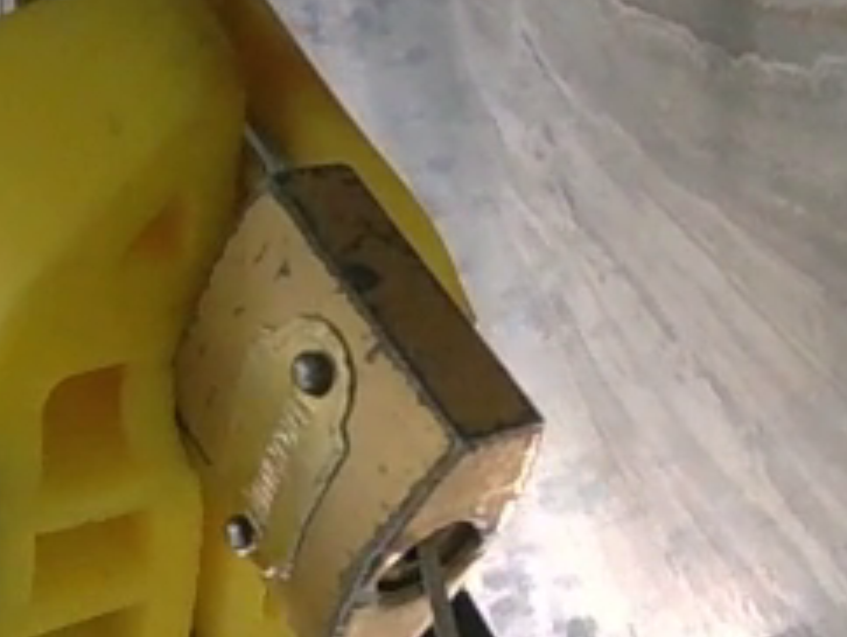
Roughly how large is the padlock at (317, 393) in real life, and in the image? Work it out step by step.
Real size ~ 2.6 cm
Opposite edges: (219, 260), (454, 578)
Size in the image = sqrt((454 - 219)**2 + (578 - 260)**2) = 395 px
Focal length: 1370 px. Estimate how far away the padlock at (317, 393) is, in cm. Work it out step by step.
Depth = focal length * real size / size in the image = 1370 * 2.6 / 395 = 9.0 cm
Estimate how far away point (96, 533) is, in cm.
9.6
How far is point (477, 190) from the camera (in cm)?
26.5
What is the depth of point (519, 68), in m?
0.196
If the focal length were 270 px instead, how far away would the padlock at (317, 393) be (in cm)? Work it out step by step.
Depth = focal length * real size / size in the image = 270 * 2.6 / 395 = 1.8 cm
